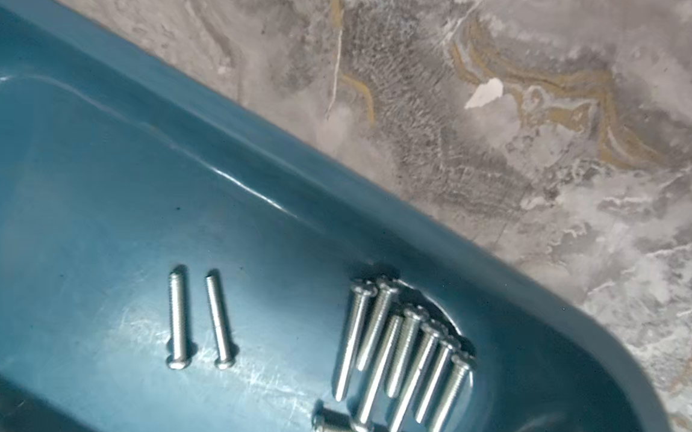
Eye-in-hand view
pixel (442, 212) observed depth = 15 cm
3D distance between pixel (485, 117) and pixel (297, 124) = 6 cm
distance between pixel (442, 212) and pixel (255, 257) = 7 cm
